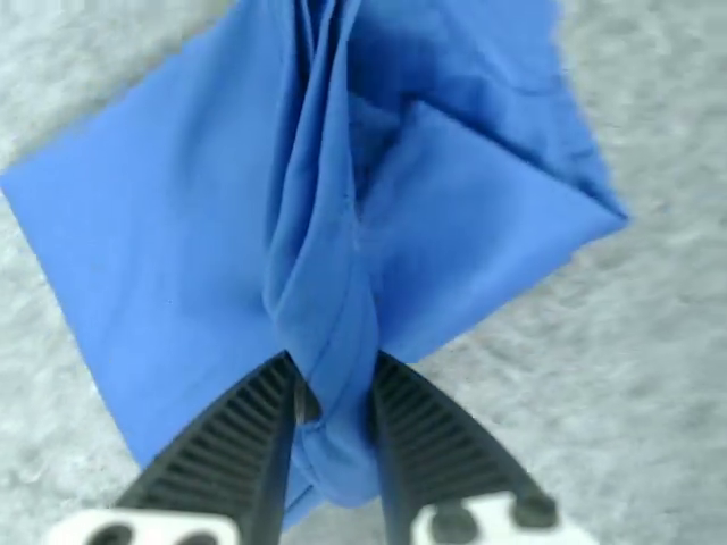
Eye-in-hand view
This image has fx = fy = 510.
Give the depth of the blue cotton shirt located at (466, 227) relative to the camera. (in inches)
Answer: 6.5 in
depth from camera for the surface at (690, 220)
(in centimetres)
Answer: 18.8 cm
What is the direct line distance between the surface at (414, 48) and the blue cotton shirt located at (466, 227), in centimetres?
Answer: 6.0 cm
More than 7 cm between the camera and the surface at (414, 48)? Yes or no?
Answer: yes
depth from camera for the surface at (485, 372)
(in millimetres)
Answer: 201 mm
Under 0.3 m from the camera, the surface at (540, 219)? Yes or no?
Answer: yes
